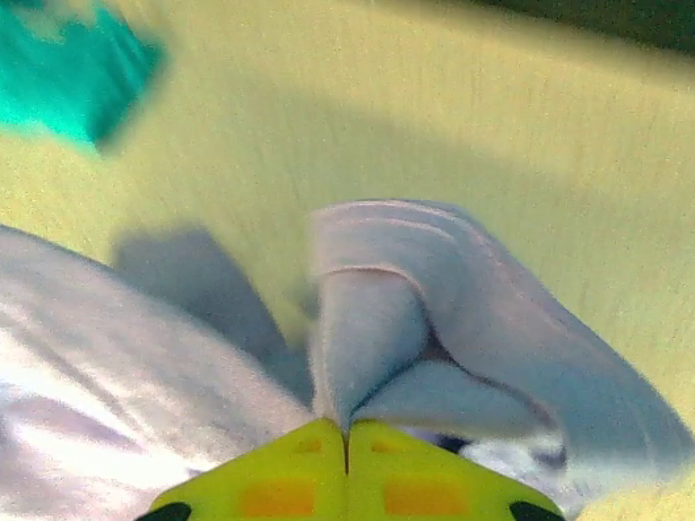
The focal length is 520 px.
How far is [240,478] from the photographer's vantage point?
2.79 inches

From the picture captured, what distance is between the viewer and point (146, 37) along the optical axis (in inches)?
19.75

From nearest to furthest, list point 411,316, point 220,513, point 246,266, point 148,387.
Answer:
point 220,513 → point 411,316 → point 148,387 → point 246,266

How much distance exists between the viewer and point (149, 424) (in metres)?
0.183

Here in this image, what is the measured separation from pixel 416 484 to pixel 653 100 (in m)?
0.445

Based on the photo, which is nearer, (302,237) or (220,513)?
(220,513)

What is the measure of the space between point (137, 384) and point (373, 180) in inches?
11.08

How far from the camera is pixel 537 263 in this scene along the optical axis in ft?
1.229

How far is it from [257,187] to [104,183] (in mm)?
151

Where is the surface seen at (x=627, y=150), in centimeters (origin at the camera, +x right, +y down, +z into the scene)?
(21.7, -8.5, 39.9)

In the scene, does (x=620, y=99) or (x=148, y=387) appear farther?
(x=620, y=99)

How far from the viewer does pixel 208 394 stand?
0.613 feet

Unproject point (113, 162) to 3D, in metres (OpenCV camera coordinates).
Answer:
(-0.221, -0.093, 0.481)

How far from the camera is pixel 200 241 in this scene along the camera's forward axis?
1.406ft

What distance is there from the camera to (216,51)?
517 millimetres

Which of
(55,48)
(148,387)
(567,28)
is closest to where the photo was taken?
(148,387)

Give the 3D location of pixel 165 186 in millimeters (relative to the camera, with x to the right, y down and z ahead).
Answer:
(-164, -67, 459)

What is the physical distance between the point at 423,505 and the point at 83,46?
0.545 meters

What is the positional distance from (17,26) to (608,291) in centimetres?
60.6

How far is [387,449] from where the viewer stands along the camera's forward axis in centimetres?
7.9

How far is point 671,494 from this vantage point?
30.5 centimetres

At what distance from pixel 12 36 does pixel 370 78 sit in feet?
1.211
